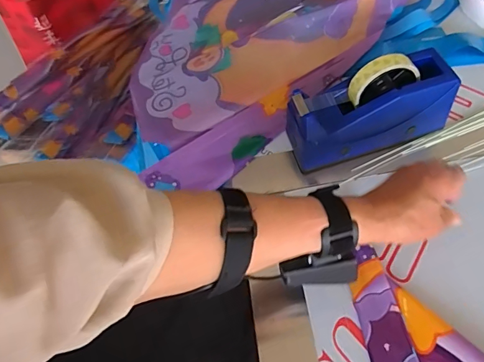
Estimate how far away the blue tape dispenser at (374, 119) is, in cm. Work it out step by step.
Endpoints: (287, 136), (460, 81)
Physical size ≈ 22.7 cm
Apparent size = √((460 − 287)² + (136 − 81)²) = 182 px
Focal length ≈ 400 px
Distance = focal length × physical size / apparent size = 400 × 22.7 / 182 = 49.9 cm
